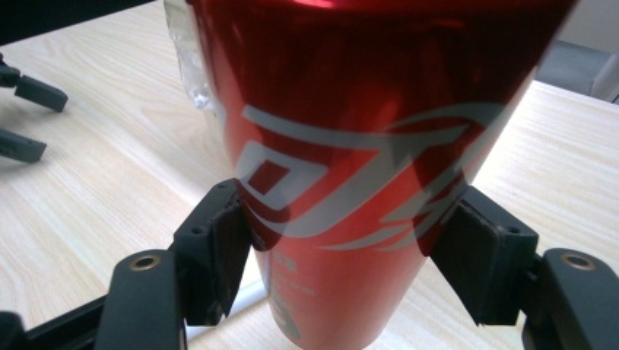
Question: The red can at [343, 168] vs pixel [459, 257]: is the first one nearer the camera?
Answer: yep

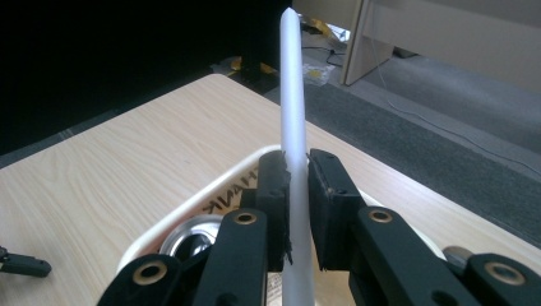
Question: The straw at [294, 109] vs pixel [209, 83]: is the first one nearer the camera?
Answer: yep

